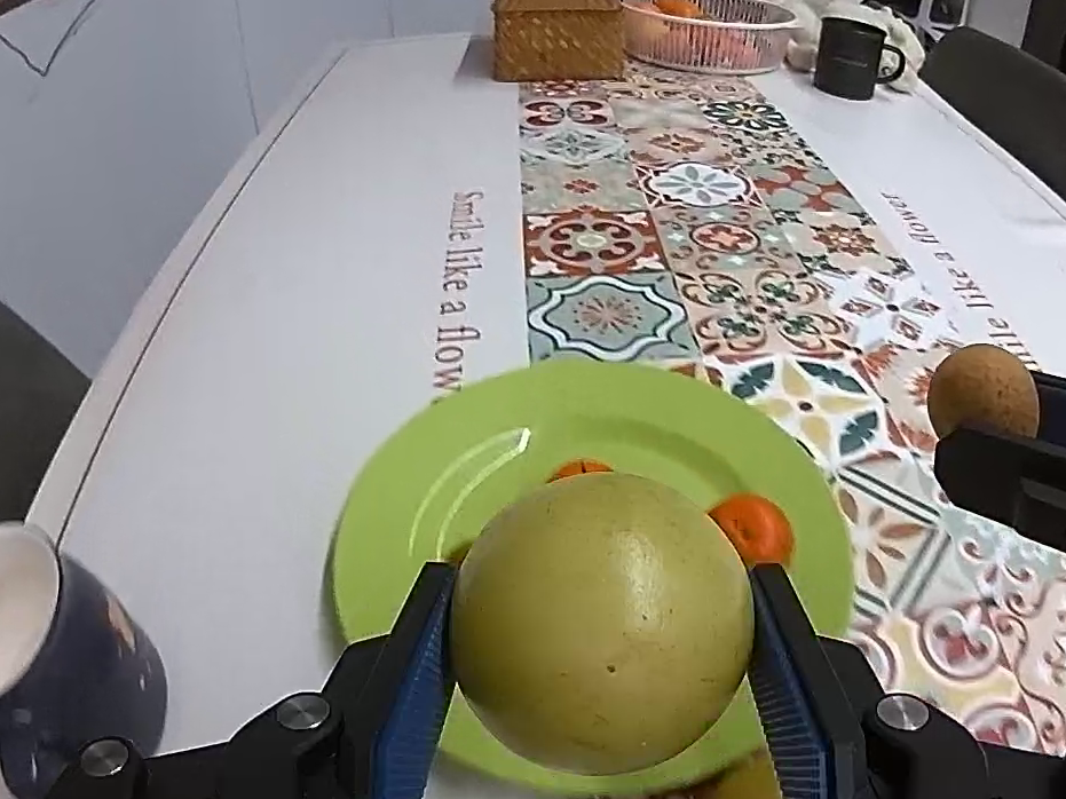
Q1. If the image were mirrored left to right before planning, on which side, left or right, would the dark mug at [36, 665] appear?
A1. right

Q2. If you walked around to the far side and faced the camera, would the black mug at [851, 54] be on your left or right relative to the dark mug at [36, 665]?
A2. left

